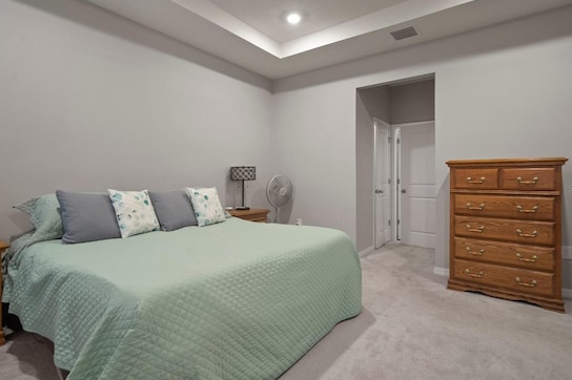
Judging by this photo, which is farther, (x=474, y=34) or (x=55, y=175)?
(x=474, y=34)

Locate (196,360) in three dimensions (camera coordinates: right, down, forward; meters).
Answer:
(-0.36, 0.68, 1.23)

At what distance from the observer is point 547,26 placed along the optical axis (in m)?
3.05

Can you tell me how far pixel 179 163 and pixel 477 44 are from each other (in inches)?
136

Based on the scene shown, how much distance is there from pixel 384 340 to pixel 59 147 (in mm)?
2937

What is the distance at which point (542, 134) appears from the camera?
3071 millimetres

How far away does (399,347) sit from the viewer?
2.03 meters

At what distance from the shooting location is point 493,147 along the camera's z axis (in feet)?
10.8

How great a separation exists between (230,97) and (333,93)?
1414 mm

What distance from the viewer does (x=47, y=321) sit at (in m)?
1.62

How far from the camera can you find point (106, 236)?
2.22 meters

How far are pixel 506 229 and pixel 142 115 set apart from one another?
3605mm

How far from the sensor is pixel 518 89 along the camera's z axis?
3176mm

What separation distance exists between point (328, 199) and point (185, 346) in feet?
11.1

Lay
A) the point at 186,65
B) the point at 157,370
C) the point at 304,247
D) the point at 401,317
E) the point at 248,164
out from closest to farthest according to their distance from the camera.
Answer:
the point at 157,370, the point at 304,247, the point at 401,317, the point at 186,65, the point at 248,164

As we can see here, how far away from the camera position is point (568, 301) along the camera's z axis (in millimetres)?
2912

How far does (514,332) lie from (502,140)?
1857 mm

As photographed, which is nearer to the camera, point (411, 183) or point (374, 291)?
point (374, 291)

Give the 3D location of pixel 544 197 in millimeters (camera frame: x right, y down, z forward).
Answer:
(2122, 64, 2722)

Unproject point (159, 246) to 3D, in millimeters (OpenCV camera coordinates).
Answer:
(-816, 360, 1980)

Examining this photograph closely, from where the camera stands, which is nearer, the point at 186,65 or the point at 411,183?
the point at 186,65

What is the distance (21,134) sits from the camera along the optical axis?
2.35 m

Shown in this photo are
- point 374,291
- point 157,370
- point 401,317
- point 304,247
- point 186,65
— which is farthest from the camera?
point 186,65
